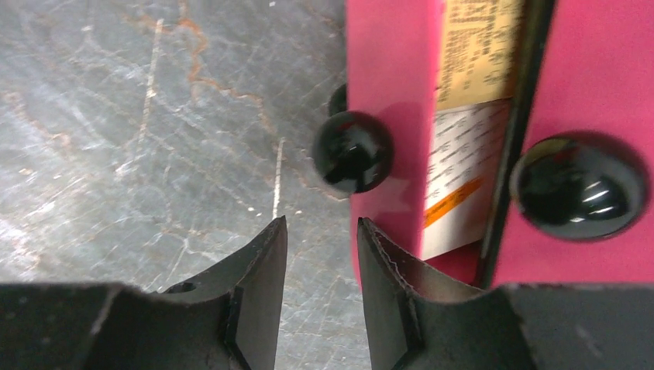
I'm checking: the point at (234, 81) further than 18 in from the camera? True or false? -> False
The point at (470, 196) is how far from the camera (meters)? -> 0.164
